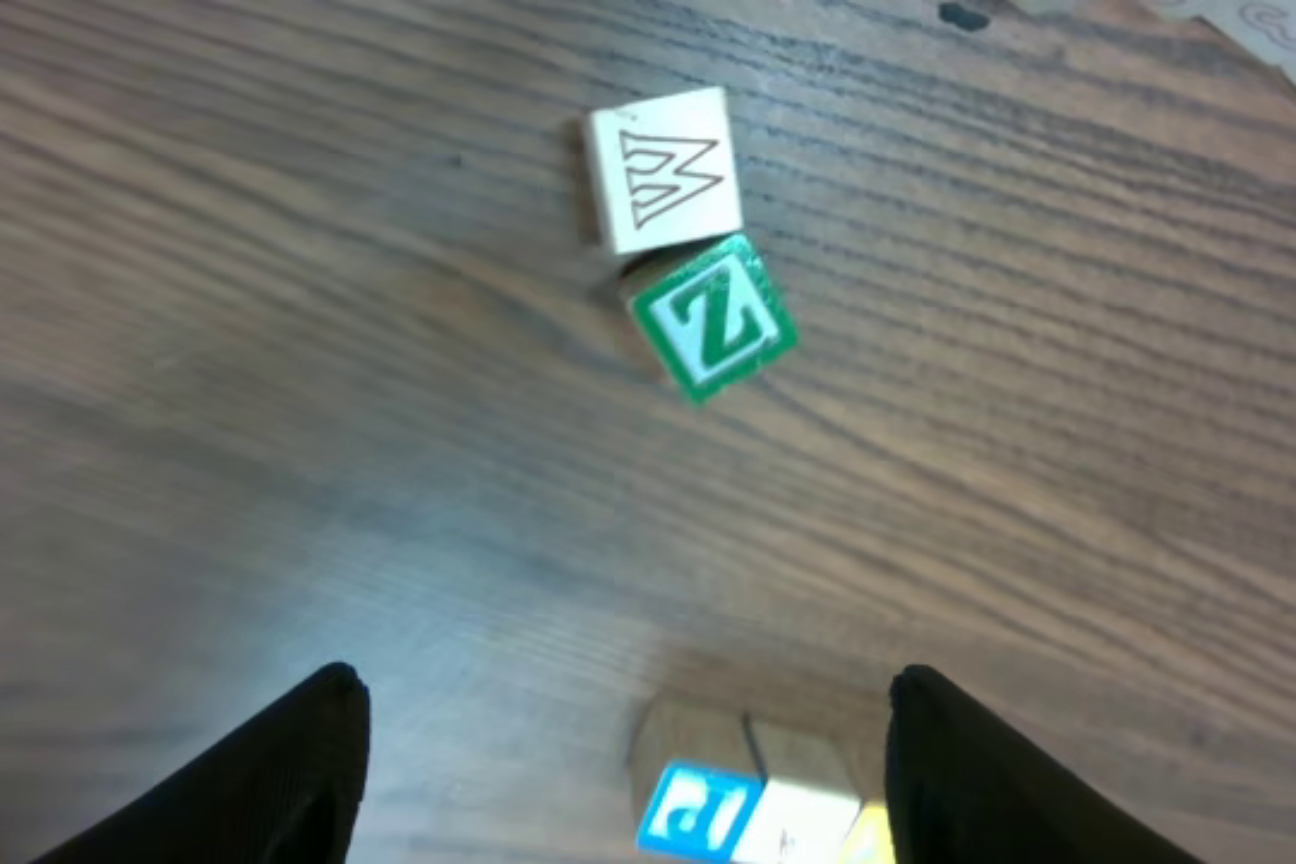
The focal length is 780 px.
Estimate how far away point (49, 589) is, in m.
0.22
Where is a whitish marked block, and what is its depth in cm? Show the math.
Location: (658, 142)
Opposite edges: (652, 100), (677, 242)
Apparent size = sqrt((677 - 652)^2 + (242 - 100)^2) = 144 px
Real size: about 2.9 cm
Depth = focal length * real size / apparent size = 780 * 2.9 / 144 = 15.7 cm
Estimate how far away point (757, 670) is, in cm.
24.2
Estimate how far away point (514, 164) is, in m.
0.19
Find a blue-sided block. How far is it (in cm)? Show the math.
Location: (702, 805)
Opposite edges: (651, 803), (745, 823)
Apparent size = sqrt((745 - 651)^2 + (823 - 803)^2) = 96 px
Real size: about 2.8 cm
Depth = focal length * real size / apparent size = 780 * 2.8 / 96 = 22.8 cm
